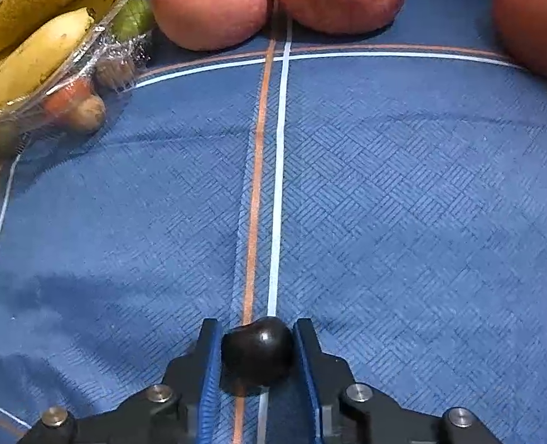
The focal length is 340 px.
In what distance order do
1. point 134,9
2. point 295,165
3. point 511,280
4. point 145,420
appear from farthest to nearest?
1. point 134,9
2. point 295,165
3. point 511,280
4. point 145,420

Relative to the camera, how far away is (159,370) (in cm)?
12.9

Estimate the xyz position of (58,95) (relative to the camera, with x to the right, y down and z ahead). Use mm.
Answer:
(-121, -75, 159)

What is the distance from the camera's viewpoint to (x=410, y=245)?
0.127 meters

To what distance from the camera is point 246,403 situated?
119 mm

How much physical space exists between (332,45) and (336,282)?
13.1 centimetres

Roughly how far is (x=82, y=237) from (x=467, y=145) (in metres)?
0.197

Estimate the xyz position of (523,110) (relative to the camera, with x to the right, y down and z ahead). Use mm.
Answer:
(130, -60, 136)

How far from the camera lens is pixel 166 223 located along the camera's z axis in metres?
0.154

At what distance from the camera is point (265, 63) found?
0.581 feet

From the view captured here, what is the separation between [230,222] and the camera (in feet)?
0.481

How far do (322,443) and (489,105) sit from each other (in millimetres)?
165

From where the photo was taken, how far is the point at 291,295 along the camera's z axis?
0.130 meters

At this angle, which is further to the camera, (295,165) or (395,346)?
(295,165)

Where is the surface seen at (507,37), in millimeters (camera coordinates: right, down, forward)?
(136, -108, 141)

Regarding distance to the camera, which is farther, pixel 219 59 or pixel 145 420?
pixel 219 59

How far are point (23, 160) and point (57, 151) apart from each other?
40 mm

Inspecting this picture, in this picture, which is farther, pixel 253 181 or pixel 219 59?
pixel 219 59

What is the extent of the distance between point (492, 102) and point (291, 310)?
0.143 meters

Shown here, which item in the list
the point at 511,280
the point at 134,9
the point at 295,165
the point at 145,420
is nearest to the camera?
the point at 145,420

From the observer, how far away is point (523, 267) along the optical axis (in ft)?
0.369

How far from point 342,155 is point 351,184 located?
0.015m

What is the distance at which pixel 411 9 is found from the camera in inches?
7.01
